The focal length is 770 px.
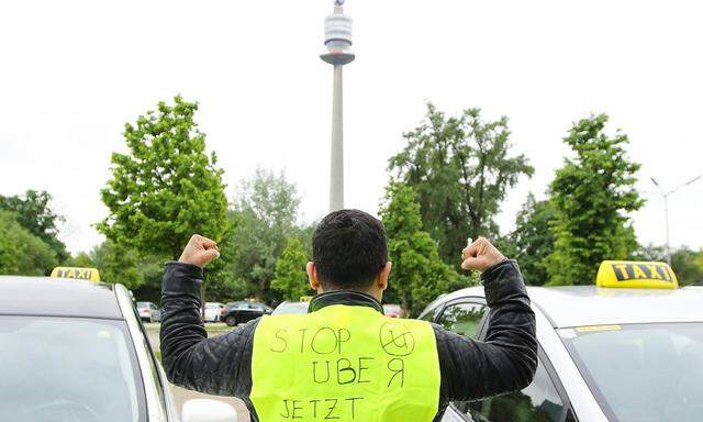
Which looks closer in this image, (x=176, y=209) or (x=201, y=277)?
(x=201, y=277)

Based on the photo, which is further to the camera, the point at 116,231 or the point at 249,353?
the point at 116,231

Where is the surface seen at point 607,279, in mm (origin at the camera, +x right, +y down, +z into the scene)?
(1461, 391, 4363)

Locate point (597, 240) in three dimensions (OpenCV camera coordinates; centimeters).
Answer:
(667, 79, 2083)

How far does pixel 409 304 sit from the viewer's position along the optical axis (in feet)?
136

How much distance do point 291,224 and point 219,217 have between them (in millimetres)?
37051

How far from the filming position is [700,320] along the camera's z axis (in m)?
3.43

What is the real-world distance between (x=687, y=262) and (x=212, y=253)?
2823 inches

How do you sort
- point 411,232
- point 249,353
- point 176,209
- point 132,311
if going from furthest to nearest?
point 411,232, point 176,209, point 132,311, point 249,353

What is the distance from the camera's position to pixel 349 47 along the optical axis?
47.5m

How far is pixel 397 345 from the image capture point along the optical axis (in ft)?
5.94

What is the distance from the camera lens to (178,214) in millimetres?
19688

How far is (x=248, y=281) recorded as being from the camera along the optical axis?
58812mm

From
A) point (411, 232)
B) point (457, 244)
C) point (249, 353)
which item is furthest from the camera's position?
point (457, 244)

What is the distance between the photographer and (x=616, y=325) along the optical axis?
3338 mm

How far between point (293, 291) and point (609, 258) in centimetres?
2921

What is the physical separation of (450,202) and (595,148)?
2546cm

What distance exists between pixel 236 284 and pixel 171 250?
37999 millimetres

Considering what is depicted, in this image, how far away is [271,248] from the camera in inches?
2244

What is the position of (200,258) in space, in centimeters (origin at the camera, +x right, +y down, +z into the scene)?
(-41, 13, 207)

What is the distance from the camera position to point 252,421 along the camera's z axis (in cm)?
212

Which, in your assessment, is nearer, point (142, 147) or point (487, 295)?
point (487, 295)

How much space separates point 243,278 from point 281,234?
178 inches
